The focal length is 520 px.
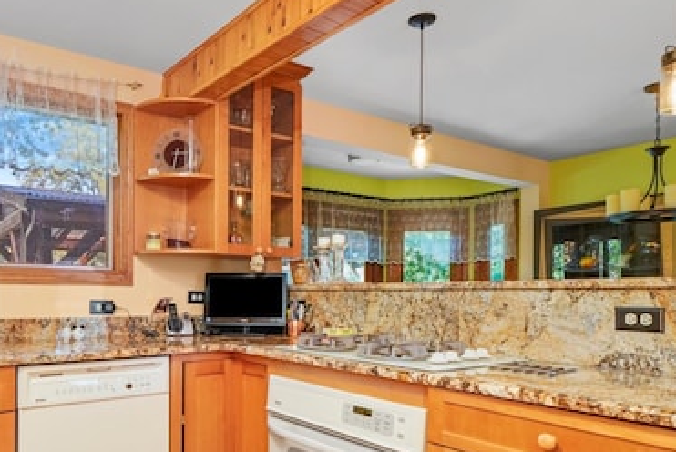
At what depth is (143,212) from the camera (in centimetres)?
269

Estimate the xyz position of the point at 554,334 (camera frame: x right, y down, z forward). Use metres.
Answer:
(0.70, 0.37, 1.87)

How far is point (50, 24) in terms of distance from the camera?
2268 millimetres

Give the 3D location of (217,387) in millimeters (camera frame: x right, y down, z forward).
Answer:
(-540, 722, 2224)

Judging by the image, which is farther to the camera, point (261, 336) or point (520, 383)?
point (261, 336)

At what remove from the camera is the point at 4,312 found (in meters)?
2.14

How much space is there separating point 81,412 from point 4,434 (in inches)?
10.7

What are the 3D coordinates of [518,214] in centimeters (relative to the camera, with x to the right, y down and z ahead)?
(171, -8, 560)

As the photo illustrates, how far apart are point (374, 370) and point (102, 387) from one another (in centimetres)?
106

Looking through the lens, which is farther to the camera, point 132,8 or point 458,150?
point 458,150

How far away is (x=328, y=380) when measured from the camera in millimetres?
1835

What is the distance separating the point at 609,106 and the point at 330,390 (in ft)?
10.5

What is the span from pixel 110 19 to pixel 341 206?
3.11 meters

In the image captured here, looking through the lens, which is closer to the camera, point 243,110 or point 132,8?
point 132,8

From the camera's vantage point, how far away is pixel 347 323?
2562 mm

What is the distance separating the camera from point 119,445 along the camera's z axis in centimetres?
189

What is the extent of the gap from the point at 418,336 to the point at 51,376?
1468mm

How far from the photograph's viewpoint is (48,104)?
236 cm

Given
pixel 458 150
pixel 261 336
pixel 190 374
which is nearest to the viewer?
pixel 190 374

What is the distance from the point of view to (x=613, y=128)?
4.60 meters

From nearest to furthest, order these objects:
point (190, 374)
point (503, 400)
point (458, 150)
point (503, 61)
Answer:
1. point (503, 400)
2. point (190, 374)
3. point (503, 61)
4. point (458, 150)

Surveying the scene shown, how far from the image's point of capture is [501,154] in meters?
5.10

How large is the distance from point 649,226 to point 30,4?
4.76m
